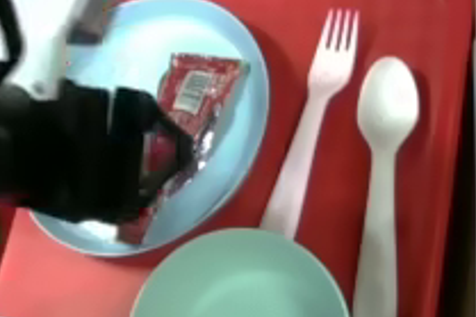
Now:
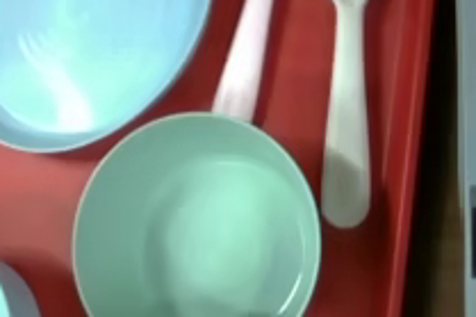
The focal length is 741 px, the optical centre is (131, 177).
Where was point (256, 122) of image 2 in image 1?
[298, 239]
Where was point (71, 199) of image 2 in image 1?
[126, 299]
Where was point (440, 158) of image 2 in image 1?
[460, 287]
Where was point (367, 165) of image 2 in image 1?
[395, 289]
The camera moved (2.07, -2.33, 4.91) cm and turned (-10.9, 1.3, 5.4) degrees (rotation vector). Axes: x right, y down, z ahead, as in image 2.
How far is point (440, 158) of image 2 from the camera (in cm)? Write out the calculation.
In image 1: (460, 287)
Lens distortion: small
Without the rotation = (460, 287) rotated by (10.9, -1.3, -5.4) degrees = (440, 115)
Shift in y = 115 − 158 = -43 px
Pixels from centre = 115 − 177 = -62 px
Depth = (focal length × move down − pixels from centre × move ahead) / shift = (741 × (-2.33) − (-62) × 4.91) / (-43) = (-1726.53 − (-304.42)) / (-43) = -1422.11 / (-43) = 33.1 cm
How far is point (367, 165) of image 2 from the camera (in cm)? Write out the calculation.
In image 1: (395, 289)
Lens distortion: small
Without the rotation = (395, 289) rotated by (10.9, -1.3, -5.4) degrees = (377, 123)
Shift in y = 123 − 165 = -42 px
Pixels from centre = 123 − 177 = -54 px
Depth = (focal length × move down − pixels from centre × move ahead) / shift = (741 × (-2.33) − (-54) × 4.91) / (-42) = (-1726.53 − (-265.14)) / (-42) = -1461.39 / (-42) = 34.8 cm
